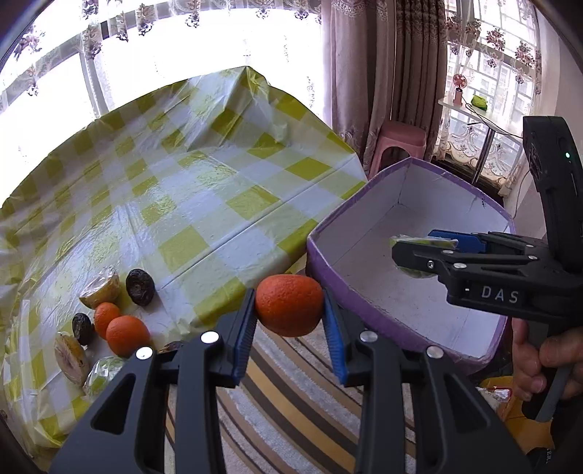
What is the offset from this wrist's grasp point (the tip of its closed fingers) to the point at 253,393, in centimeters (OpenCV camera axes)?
(-2.7, 7.8, 0.5)

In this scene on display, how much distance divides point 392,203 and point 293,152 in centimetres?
22.3

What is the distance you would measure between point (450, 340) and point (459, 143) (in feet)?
5.905

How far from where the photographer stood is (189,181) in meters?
0.356

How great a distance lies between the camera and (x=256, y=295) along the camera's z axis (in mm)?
111

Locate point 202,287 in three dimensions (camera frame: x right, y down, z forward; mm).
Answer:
(-91, 49, 216)

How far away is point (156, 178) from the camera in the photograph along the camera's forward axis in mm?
383

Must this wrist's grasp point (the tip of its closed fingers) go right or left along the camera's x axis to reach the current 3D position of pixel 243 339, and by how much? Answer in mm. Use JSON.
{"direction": "left", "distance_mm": 18}

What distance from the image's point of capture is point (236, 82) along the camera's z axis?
372 millimetres

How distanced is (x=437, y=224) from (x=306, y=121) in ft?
1.093

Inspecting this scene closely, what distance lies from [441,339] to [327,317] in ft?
0.898

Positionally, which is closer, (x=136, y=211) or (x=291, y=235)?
(x=291, y=235)

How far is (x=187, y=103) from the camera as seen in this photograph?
1.539 ft

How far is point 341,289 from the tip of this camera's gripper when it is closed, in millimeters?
94

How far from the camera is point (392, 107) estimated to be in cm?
126.3

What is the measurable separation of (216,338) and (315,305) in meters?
0.051

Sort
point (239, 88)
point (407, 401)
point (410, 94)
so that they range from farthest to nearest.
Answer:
1. point (410, 94)
2. point (239, 88)
3. point (407, 401)

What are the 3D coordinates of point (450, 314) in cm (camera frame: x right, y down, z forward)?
(25.1, 11.6, 27.2)

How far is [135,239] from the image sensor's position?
0.272 metres

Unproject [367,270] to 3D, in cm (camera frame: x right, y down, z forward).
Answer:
(12.3, 4.9, 34.2)

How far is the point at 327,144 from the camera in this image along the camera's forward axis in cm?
37.4

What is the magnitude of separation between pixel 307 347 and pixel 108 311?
198 millimetres

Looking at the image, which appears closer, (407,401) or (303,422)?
(303,422)

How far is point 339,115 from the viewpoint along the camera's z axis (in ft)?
3.323

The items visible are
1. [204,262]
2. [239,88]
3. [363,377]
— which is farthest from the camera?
[239,88]

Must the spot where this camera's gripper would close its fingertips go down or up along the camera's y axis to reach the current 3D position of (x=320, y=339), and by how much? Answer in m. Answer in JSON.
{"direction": "down", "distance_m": 0.051}

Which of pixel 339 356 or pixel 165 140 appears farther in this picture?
pixel 165 140
